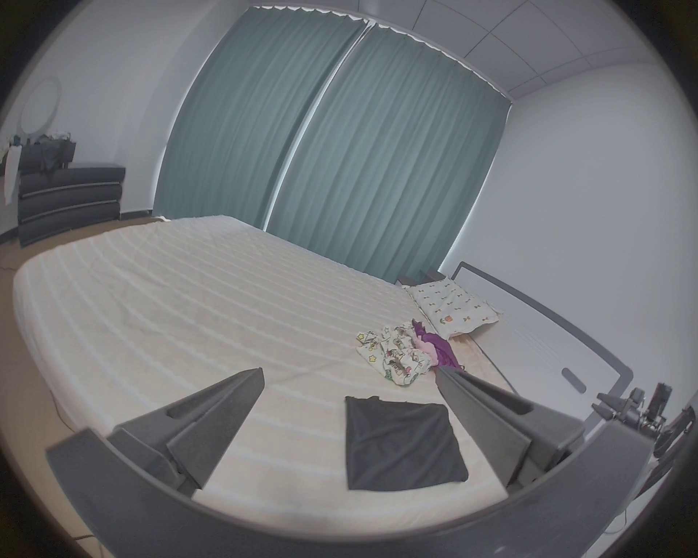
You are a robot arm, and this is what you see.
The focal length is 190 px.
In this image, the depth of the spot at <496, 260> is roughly 115.9 centimetres.
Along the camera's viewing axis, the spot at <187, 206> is 155.4 centimetres out.
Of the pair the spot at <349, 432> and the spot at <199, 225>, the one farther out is the spot at <199, 225>.
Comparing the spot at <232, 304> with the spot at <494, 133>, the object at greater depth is the spot at <494, 133>.
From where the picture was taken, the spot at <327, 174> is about 153.9 centimetres away.
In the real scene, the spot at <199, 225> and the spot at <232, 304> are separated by 77.4 centimetres, point to point.
